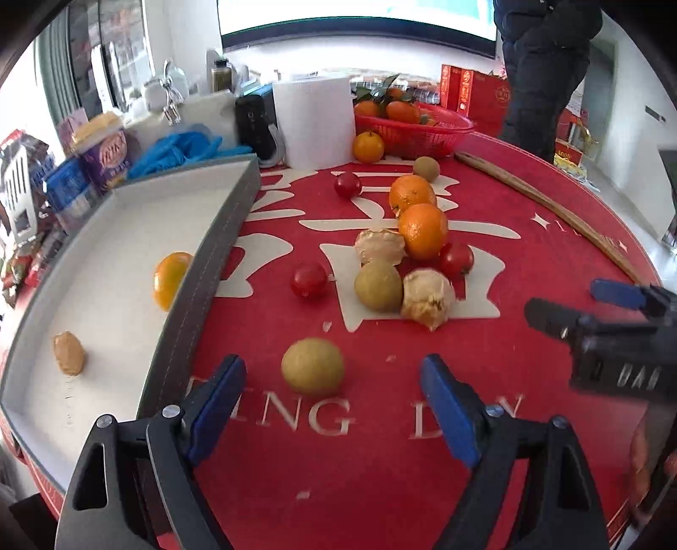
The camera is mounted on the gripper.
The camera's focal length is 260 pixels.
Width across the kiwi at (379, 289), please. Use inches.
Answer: About 1.0in
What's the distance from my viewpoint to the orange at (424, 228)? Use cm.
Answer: About 14.3cm
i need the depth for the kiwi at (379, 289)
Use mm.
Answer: About 128mm
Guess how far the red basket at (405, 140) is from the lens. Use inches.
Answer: About 9.4in
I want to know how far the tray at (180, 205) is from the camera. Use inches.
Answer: About 8.9in
